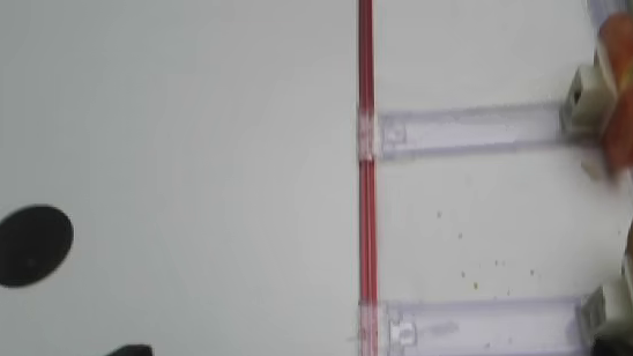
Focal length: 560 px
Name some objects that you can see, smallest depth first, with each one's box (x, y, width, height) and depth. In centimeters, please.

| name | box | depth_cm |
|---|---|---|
| white plastic block | [560, 65, 56, 73] | 33.0 |
| clear plastic strip | [373, 103, 193, 57] | 37.0 |

